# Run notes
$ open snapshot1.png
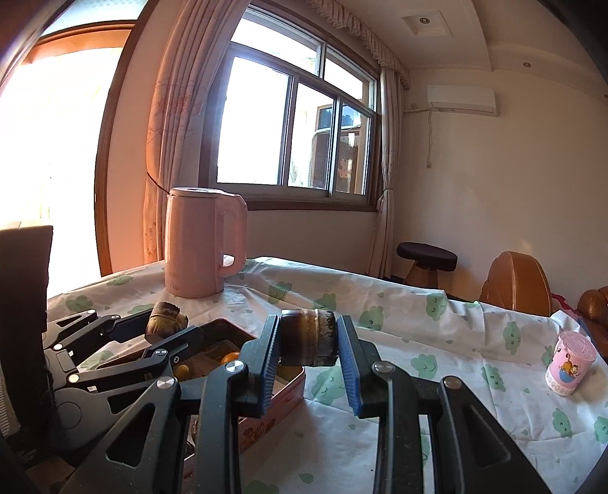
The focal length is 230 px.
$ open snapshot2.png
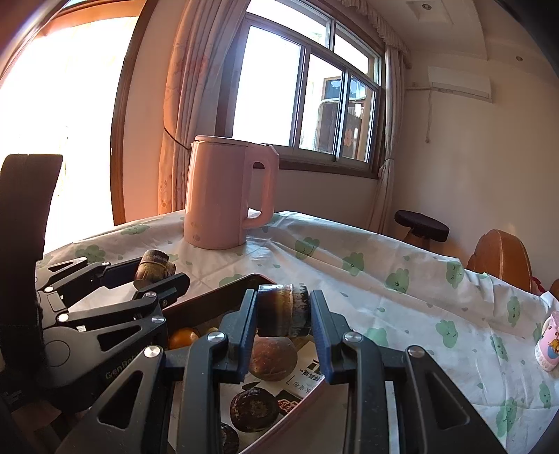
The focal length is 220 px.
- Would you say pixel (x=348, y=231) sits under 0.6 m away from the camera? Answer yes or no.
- Yes.
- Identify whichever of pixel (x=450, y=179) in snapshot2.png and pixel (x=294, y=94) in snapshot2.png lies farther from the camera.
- Pixel (x=450, y=179) in snapshot2.png.
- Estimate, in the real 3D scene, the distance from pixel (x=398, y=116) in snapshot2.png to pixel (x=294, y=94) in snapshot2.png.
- Around 1.28 m.
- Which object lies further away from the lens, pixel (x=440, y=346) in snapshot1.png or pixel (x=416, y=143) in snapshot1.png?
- Pixel (x=416, y=143) in snapshot1.png.
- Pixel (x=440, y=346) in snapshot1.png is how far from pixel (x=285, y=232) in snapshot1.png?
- Around 1.33 m.
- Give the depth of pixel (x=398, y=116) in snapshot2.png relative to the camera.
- Around 1.75 m.
